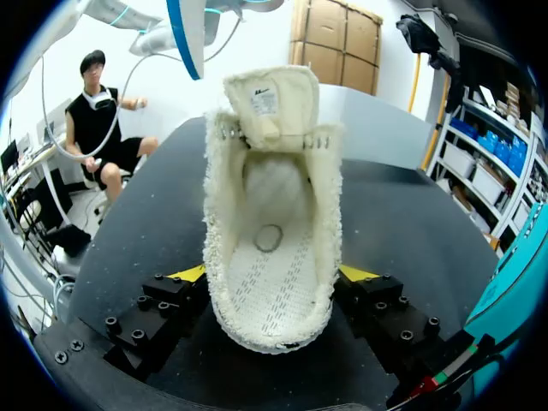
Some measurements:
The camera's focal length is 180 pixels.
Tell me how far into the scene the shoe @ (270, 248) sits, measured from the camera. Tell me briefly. Depth: 4.7 inches.
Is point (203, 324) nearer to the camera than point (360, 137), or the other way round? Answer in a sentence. The nearer one is point (203, 324).
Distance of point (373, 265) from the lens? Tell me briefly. Approximately 5.6 inches.
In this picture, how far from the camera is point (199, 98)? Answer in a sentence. That's 47.4 inches.
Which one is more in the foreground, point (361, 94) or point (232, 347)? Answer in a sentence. Point (232, 347) is closer.
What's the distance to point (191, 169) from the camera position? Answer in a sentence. Its depth is about 9.7 inches.
